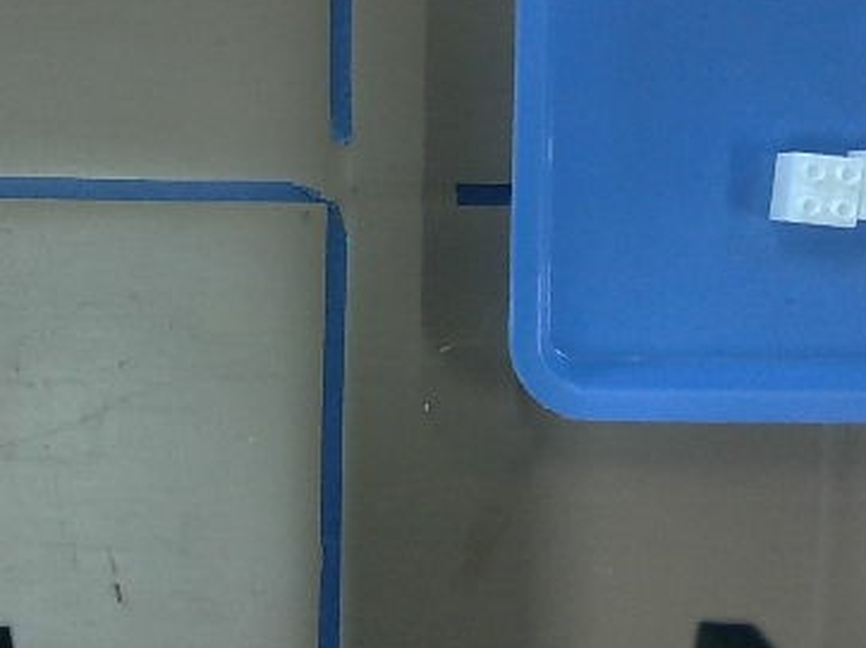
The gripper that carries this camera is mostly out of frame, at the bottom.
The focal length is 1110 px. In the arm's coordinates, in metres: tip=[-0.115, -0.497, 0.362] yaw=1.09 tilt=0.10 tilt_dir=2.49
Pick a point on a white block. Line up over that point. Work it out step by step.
White block: pixel (812, 185)
Going straight down, the gripper lands at: (294, 352)
Offset right in the image ≈ 0.237 m
Offset up in the image ≈ 0.073 m
Image right, in the arm's axes = (cos(yaw), sin(yaw)) = (cos(1.09), sin(1.09)) = (0.462, 0.887)
Image up, in the arm's axes = (-sin(yaw), cos(yaw)) = (-0.887, 0.462)
Move = offset right × image right + offset up × image up = 0.237 × (0.462, 0.887) + 0.073 × (-0.887, 0.462) = (0.045, 0.244) m
Target = tip + move = (-0.115, -0.497) + (0.045, 0.244) = (-0.070, -0.253) m
Distance to move = √(0.045² + 0.244²) = 0.248 m
Lined up to begin with (within 0.02 m)? 0.248 ≥ 0.02, so no
